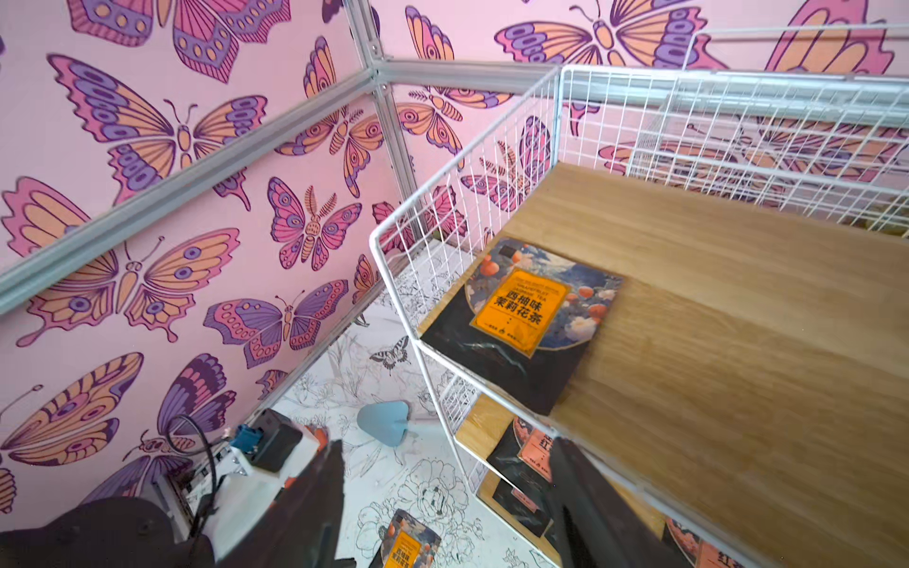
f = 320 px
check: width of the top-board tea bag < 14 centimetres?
Yes
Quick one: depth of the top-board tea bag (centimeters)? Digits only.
17.4
